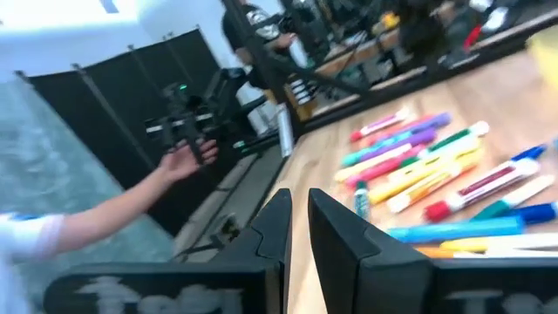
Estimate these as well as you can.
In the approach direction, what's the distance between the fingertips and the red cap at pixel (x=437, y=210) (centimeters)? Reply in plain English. The fingertips would draw level with the red cap at pixel (x=437, y=210) after a forward move of 16.6 cm.
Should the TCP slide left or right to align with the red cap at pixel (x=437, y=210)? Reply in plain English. For alignment with the red cap at pixel (x=437, y=210), the direction of travel is right.
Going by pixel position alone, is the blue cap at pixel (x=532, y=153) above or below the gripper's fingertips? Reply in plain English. In the image, the blue cap at pixel (x=532, y=153) is above the gripper's fingertips.
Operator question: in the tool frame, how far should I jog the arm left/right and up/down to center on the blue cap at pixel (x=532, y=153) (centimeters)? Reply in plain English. In the gripper frame, pointing the fingers straight at the blue cap at pixel (x=532, y=153) calls for a shift of 27.0 cm to the right and 5.1 cm down.
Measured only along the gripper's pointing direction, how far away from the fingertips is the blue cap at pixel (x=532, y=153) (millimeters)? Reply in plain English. Projected onto the approach axis, the distance from the fingertips to the blue cap at pixel (x=532, y=153) comes to 196 mm.
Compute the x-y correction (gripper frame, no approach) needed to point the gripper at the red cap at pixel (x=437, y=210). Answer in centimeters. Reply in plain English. Aligning the claw with the red cap at pixel (x=437, y=210) in the gripper frame takes 15.9 cm to the right and 10.4 cm down.
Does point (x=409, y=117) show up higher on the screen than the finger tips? Yes.
